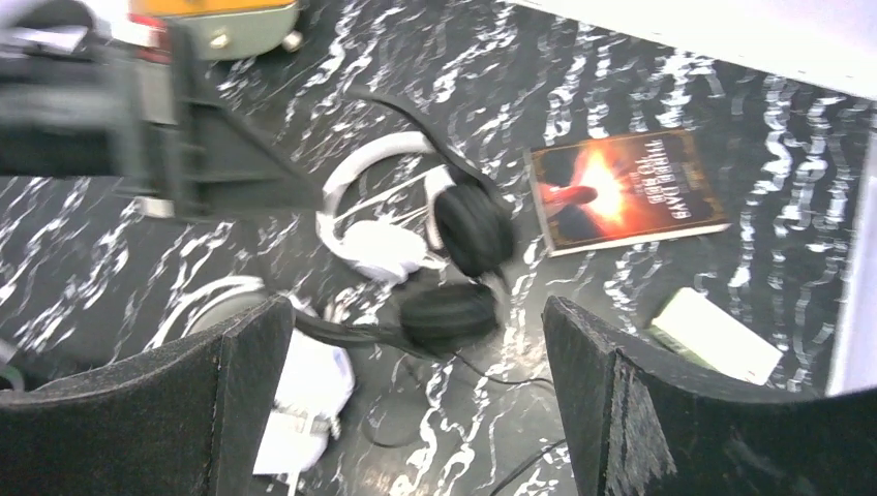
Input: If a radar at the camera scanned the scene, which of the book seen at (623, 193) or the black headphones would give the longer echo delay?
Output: The book
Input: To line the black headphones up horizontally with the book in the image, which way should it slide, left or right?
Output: Right
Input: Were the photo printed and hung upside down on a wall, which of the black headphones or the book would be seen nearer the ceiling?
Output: The black headphones
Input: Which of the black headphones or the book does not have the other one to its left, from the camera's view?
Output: The black headphones
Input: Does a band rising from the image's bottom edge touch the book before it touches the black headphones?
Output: No
